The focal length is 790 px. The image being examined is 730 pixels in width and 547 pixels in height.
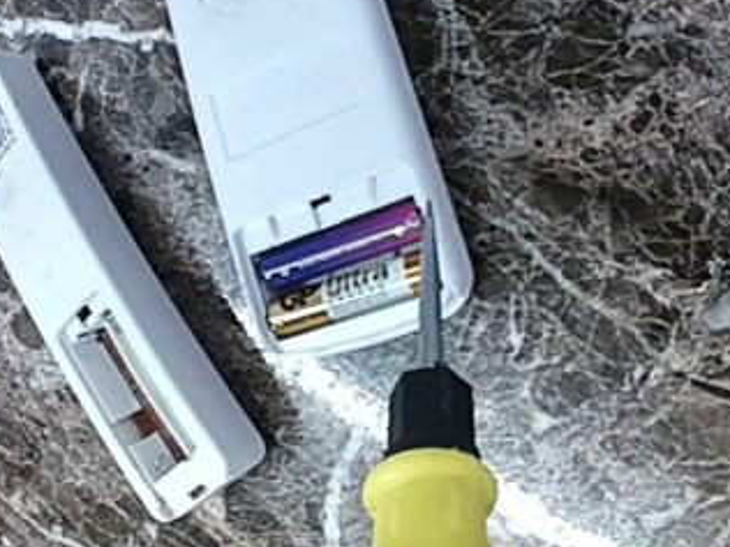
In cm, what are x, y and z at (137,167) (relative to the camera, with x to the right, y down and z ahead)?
(-6.6, -3.0, 22.3)

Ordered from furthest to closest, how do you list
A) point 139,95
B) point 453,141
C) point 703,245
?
point 139,95 > point 453,141 > point 703,245

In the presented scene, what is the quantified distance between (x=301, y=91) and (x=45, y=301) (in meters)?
0.10

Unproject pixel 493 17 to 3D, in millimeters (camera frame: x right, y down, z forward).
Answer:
(30, -60, 177)

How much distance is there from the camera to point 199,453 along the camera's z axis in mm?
198

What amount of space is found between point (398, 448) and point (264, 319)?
0.281 feet

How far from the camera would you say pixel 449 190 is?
18.5 cm

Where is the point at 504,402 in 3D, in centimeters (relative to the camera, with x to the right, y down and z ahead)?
(3.3, 3.1, 18.5)

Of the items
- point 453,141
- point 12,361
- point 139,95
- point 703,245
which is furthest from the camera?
point 12,361

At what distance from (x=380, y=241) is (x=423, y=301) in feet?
0.11

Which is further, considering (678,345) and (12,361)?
(12,361)

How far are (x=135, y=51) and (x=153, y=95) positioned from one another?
0.02 meters

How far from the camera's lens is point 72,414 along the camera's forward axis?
0.24m

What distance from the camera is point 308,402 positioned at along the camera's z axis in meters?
0.21

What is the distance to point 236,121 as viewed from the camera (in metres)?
0.19

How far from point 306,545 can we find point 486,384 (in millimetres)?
72

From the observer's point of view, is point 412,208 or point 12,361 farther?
point 12,361

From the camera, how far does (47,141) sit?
0.708 ft

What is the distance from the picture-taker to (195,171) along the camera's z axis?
21.4 centimetres

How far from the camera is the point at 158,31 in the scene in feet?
0.71

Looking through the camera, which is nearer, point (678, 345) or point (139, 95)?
point (678, 345)

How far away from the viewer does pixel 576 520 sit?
181mm

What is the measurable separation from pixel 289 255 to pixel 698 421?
0.10 m
